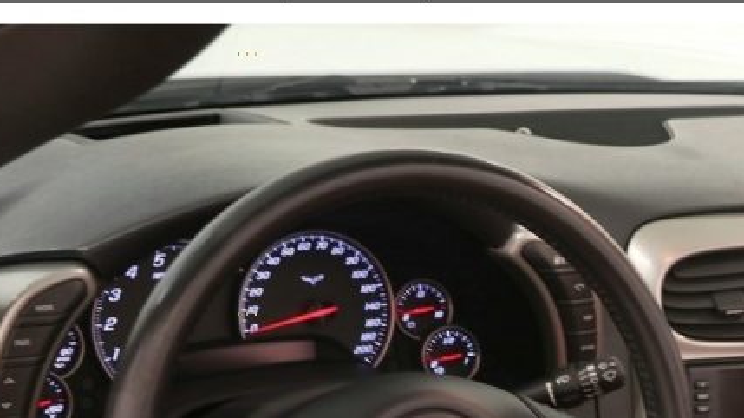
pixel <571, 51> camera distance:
1.9 m
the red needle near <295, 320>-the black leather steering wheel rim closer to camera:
The black leather steering wheel rim
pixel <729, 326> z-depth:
1.6 m
